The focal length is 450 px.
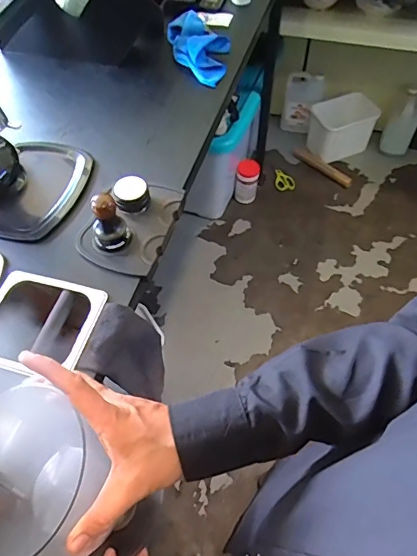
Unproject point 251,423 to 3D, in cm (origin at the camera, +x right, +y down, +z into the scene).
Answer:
(3.6, 12.4, 38.7)

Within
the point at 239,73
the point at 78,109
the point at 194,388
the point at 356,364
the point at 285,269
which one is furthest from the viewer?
the point at 285,269

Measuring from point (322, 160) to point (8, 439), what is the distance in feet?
6.96

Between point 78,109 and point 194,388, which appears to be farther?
point 194,388

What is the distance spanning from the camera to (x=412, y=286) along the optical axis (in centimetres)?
189.9

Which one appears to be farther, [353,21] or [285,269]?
[285,269]

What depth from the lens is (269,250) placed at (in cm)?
200.0

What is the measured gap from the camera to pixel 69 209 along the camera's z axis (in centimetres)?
85.2

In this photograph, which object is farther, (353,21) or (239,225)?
(239,225)

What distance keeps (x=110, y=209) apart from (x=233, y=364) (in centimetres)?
107.5

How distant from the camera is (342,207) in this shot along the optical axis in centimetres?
215.4

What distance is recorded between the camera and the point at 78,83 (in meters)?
1.03

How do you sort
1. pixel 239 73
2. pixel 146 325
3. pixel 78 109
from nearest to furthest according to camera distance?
pixel 146 325
pixel 78 109
pixel 239 73

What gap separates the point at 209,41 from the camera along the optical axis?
3.401ft

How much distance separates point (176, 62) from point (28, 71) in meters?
0.36

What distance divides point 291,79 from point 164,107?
1.37 metres

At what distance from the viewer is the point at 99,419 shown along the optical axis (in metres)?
0.38

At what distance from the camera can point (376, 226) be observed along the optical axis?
207.2 centimetres

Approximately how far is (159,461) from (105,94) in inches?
34.10

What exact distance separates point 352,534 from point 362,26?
5.593ft

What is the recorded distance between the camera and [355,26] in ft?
5.18

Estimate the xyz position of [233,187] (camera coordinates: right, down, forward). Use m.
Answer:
(0.110, -0.407, 2.052)

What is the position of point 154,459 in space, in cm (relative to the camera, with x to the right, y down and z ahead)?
(-4.4, 15.0, 37.1)
